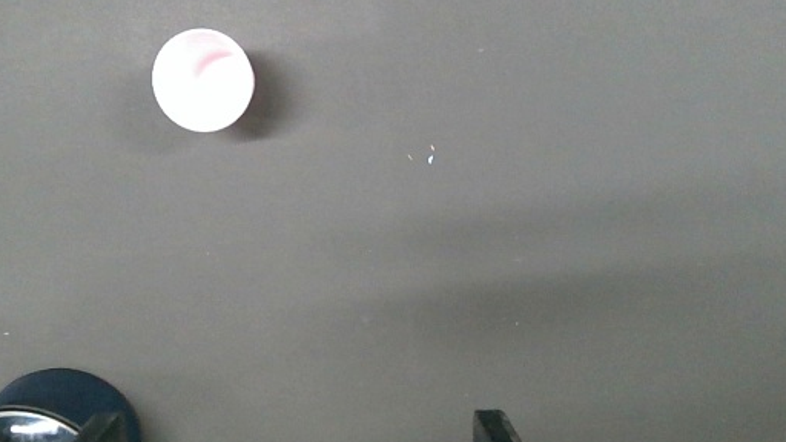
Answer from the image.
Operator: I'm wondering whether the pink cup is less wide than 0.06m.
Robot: nope
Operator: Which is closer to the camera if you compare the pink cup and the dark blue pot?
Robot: the pink cup
